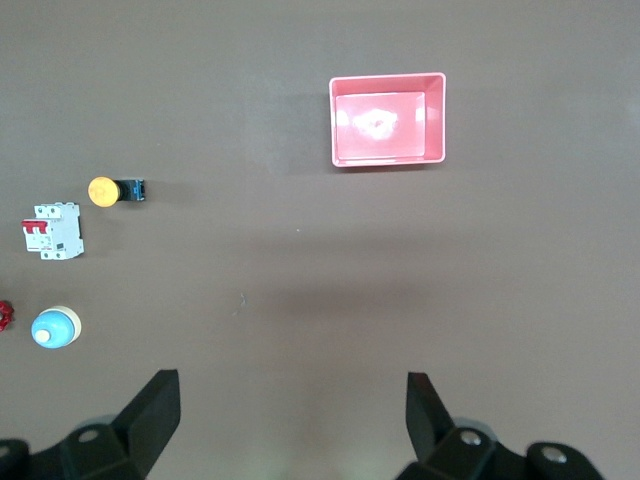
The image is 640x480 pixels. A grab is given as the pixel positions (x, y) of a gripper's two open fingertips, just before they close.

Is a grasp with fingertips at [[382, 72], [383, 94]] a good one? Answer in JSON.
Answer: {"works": true}

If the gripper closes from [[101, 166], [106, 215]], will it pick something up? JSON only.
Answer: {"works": true}

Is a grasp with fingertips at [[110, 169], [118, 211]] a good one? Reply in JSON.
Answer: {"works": true}

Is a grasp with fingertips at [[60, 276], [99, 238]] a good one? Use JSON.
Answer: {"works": false, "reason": "misses"}

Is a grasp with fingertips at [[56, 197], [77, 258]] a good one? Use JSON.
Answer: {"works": false, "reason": "slips"}

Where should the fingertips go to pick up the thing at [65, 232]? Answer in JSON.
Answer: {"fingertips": [[39, 201], [62, 262]]}

